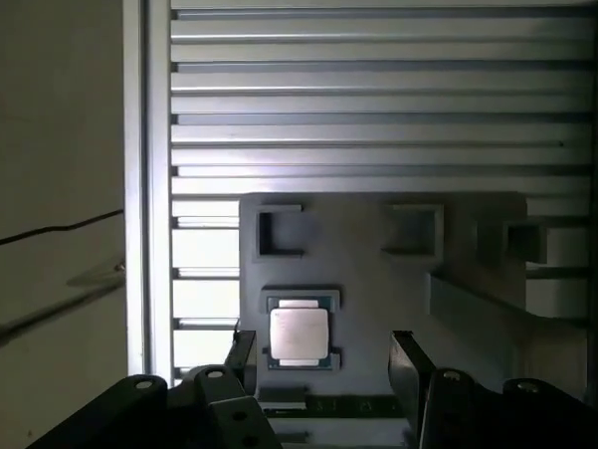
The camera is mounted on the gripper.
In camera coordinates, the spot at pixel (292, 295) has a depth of 28.7 centimeters.
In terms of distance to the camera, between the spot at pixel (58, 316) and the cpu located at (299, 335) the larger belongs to the spot at pixel (58, 316).
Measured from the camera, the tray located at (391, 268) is 29.8 centimeters away.
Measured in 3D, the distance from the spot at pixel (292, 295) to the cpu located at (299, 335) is 2.9 centimeters.
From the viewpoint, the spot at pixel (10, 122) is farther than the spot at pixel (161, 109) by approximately 80.8 centimeters.
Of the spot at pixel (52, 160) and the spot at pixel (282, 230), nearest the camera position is the spot at pixel (282, 230).
